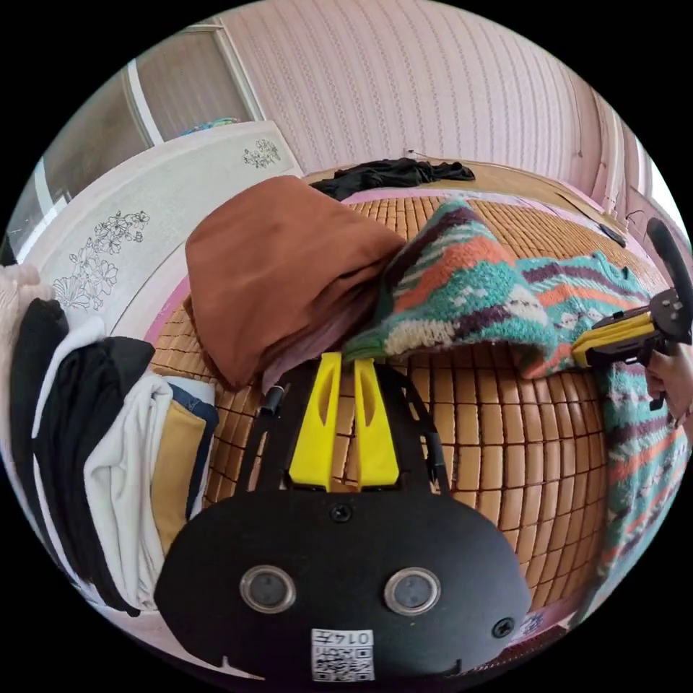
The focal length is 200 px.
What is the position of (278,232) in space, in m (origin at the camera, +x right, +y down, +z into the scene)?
(-0.094, -0.163, 0.231)

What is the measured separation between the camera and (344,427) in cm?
20.4

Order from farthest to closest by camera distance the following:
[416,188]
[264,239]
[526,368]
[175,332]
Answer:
[416,188]
[175,332]
[264,239]
[526,368]

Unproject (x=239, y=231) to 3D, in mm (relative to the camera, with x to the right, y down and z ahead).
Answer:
(-163, -182, 241)

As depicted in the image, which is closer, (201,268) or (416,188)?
(201,268)

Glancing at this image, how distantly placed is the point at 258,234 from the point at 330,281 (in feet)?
0.488

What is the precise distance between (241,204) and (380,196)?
52.1cm

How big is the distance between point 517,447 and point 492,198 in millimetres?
789

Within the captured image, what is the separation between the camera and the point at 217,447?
228 mm

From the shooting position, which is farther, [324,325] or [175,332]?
[175,332]

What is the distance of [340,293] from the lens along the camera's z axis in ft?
0.645

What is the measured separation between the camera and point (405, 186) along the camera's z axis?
1.981 feet

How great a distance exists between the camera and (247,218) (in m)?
0.246

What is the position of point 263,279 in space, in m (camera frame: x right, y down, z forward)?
(-0.089, -0.078, 0.191)

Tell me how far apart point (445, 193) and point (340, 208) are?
1.804ft

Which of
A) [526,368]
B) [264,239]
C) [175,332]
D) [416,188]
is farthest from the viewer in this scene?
[416,188]

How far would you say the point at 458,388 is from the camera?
0.201m

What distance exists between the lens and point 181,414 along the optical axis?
164 millimetres

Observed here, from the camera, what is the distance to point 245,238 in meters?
0.235

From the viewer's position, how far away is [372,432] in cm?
7.7

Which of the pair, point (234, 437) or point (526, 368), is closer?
point (526, 368)

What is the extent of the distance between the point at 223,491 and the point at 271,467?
0.229 metres

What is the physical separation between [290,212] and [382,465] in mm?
322
